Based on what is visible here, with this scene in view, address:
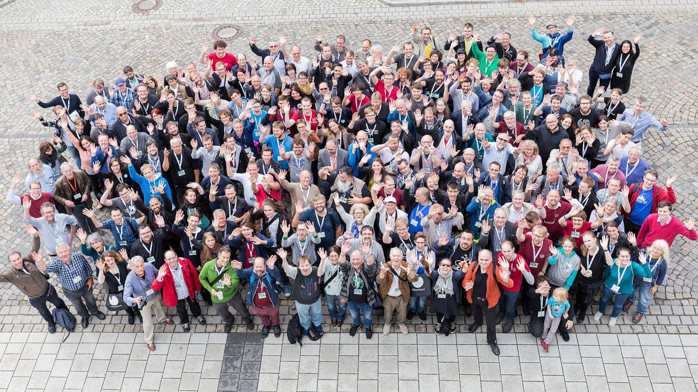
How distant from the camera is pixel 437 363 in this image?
362 inches

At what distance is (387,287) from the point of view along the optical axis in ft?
29.5

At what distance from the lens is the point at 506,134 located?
10484 millimetres

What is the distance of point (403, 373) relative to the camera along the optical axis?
29.8 ft

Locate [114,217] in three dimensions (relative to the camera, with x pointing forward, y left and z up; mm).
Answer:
(9648, 3780, -340)

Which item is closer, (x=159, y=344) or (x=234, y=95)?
(x=159, y=344)

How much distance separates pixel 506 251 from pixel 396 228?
170 cm

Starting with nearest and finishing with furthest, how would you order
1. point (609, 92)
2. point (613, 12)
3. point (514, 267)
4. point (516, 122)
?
point (514, 267) → point (516, 122) → point (609, 92) → point (613, 12)

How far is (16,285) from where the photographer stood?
9.32m

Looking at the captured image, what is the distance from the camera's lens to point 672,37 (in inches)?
627

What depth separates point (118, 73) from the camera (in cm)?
1605

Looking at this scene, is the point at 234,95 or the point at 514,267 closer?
the point at 514,267

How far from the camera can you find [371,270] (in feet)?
29.4

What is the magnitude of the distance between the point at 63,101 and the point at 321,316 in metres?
7.65

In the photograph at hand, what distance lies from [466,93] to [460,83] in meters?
0.33

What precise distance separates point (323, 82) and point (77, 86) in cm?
756

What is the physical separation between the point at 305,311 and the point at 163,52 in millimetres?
10512

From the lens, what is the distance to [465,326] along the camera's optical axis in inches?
382

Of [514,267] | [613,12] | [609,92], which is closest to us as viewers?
[514,267]

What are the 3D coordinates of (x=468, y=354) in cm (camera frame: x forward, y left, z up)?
(931, -186, -247)

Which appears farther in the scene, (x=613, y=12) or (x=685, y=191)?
(x=613, y=12)

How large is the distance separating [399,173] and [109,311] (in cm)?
555

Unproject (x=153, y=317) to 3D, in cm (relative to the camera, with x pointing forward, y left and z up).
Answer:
(1012, 330, -206)
